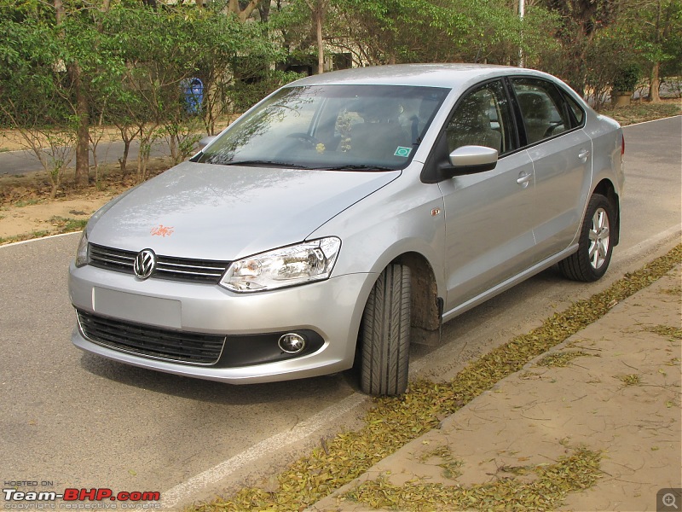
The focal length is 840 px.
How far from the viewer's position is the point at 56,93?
37.1 ft

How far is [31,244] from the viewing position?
8523 mm

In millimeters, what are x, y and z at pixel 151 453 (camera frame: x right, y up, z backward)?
(-896, -932, -3982)

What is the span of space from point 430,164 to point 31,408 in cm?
256

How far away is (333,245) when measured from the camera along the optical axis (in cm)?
412

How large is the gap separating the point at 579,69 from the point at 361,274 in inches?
911

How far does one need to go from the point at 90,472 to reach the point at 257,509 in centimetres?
85

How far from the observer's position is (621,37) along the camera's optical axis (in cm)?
2659

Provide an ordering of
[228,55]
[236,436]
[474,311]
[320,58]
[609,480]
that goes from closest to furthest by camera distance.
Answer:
[609,480]
[236,436]
[474,311]
[228,55]
[320,58]

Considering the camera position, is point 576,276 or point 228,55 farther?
point 228,55

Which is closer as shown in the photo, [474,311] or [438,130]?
[438,130]

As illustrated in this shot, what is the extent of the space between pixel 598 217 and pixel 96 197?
7.23 m

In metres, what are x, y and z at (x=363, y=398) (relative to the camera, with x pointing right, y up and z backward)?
(0.12, -0.77, -4.60)

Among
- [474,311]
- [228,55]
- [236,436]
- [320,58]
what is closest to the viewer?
[236,436]

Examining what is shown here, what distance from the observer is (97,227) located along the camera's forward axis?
4594mm

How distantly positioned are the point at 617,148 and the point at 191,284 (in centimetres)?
429

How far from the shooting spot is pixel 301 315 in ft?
13.2

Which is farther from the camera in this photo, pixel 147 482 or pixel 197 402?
pixel 197 402

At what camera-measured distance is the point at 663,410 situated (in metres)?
4.24

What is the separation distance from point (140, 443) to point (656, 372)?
9.37ft

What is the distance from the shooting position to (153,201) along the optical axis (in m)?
4.68

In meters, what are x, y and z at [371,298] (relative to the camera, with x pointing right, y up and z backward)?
(0.15, -0.22, -4.30)

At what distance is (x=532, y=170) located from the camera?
18.6 feet
